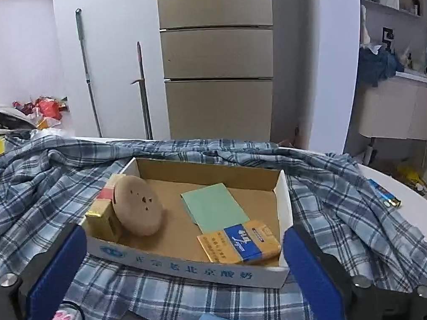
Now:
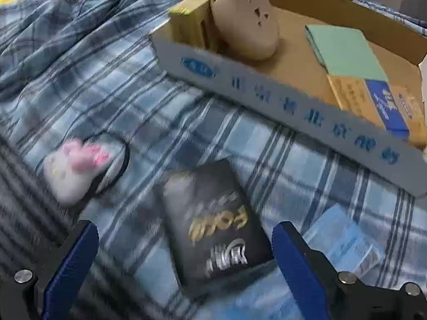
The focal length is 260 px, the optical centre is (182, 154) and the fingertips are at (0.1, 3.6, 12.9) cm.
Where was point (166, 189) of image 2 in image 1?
out of view
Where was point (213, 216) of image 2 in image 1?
out of view
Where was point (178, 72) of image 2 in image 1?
[99, 255]
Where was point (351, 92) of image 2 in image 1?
[215, 242]
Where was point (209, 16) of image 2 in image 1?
[113, 213]
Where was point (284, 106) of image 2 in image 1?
[171, 267]
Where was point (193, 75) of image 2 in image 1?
[109, 256]
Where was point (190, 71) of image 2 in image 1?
[107, 254]
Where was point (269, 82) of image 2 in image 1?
[159, 256]
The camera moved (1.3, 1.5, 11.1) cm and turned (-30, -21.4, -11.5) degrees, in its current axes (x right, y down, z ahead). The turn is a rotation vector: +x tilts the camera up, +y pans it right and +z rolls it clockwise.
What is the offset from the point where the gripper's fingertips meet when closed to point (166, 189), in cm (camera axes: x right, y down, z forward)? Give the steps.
Match in image 1: out of view, so can't triangulate
Depth by eye ~ 13.7 cm
Right of the camera = (x - centre x) * depth / focal length = (166 - 182) * 13.7 / 260 = -0.8 cm
Down from the camera = (y - centre y) * depth / focal length = (189 - 154) * 13.7 / 260 = 1.8 cm
Offset = (right, down, depth) - fingertips = (-0.8, 1.8, 13.7) - (0.1, 3.6, 12.9) = (-0.9, -1.8, 0.8) cm
Is that point where the fingertips would close? maybe
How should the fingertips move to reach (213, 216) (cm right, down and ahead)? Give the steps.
Match in image 1: out of view, so can't triangulate
Depth by eye ~ 12.4 cm
Right of the camera = (x - centre x) * depth / focal length = (213 - 182) * 12.4 / 260 = 1.5 cm
Down from the camera = (y - centre y) * depth / focal length = (216 - 154) * 12.4 / 260 = 3.0 cm
Offset = (right, down, depth) - fingertips = (1.5, 3.0, 12.4) - (0.1, 3.6, 12.9) = (1.4, -0.6, -0.5) cm
Is that point where the fingertips would close? yes
